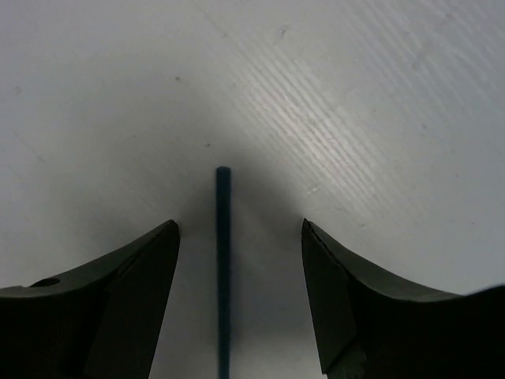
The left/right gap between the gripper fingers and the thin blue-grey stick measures 0.7 cm left.
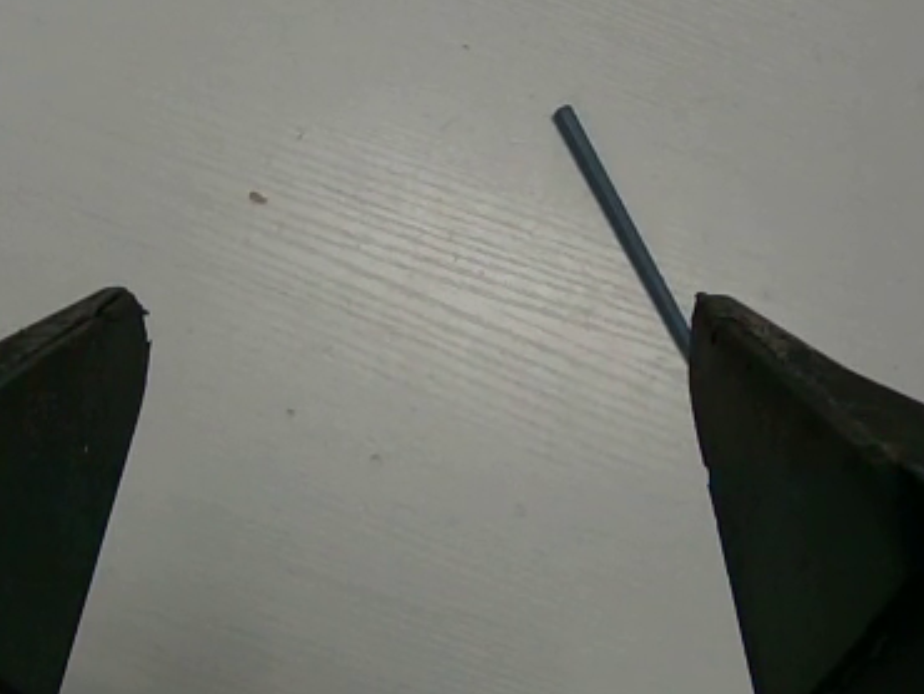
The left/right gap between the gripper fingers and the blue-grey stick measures 4.9 cm right.
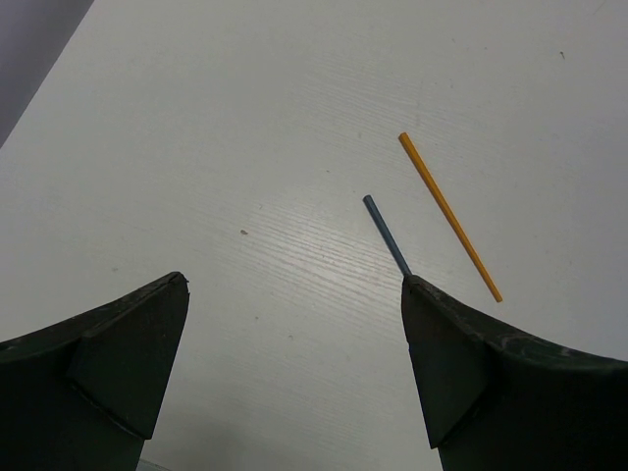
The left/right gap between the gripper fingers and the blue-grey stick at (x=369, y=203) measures 6.5 cm right.
